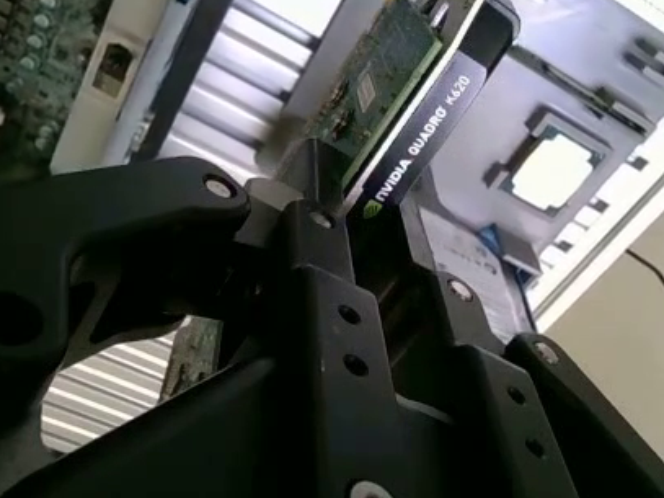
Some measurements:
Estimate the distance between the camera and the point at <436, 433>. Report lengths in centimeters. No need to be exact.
around 9 cm

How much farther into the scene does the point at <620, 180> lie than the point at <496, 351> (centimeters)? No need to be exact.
around 34 cm

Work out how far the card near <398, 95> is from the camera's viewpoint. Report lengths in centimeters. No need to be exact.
around 13 cm

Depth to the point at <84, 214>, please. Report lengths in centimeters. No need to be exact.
around 8 cm

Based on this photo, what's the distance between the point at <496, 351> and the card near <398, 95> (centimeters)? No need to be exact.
around 5 cm

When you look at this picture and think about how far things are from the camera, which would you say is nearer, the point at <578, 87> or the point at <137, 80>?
the point at <137, 80>

